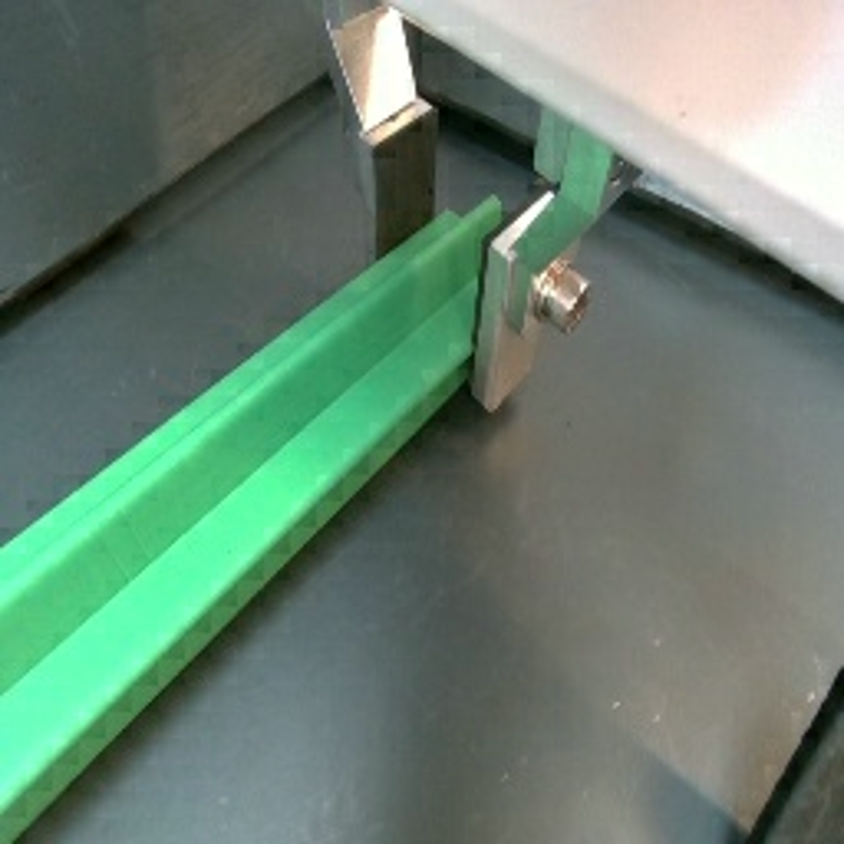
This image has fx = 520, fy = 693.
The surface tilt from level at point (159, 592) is 3 degrees.
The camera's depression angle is 50 degrees.
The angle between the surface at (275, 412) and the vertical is 13 degrees.
